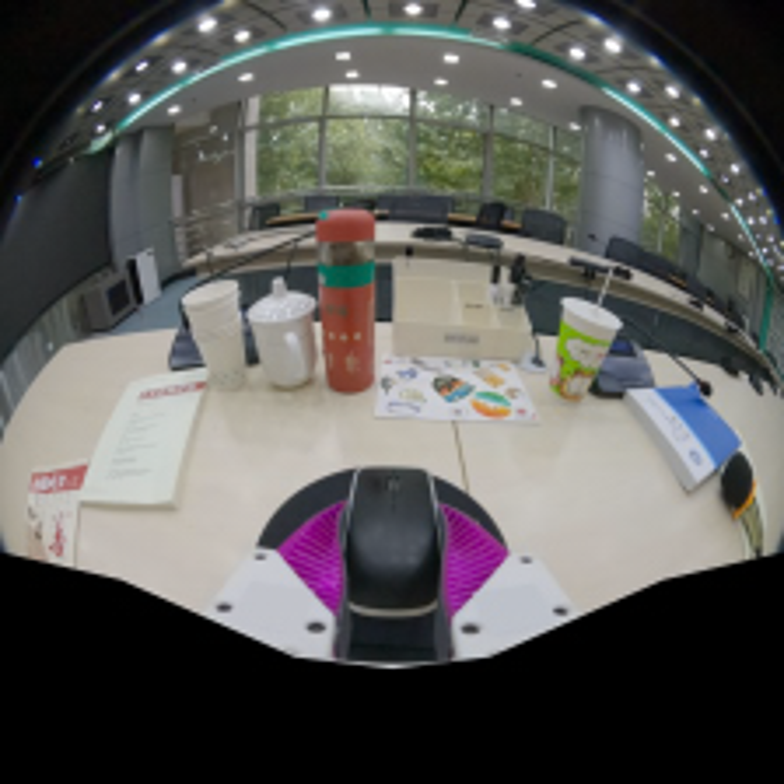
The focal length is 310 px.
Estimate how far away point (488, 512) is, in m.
0.259
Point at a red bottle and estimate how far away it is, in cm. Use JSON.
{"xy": [348, 239], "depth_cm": 28.5}
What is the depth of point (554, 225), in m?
2.345
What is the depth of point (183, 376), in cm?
39.8
